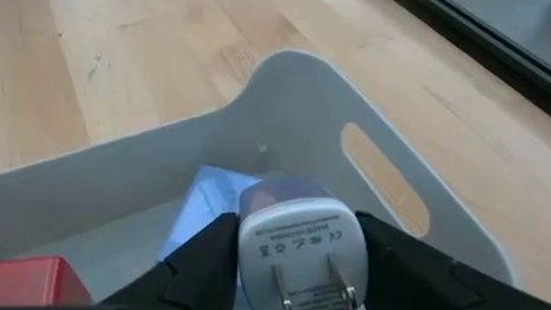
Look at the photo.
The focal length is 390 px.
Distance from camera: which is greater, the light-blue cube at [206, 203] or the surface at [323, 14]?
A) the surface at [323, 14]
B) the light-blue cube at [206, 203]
A
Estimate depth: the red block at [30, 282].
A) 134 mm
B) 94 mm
A
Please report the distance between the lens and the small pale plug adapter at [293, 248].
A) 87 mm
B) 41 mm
A
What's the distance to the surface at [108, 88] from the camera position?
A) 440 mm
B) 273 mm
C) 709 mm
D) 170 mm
B
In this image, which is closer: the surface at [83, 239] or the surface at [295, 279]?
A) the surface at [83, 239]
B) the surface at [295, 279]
B
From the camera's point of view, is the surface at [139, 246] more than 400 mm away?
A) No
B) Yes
A
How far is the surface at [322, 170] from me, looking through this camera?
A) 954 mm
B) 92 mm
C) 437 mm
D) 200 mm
D
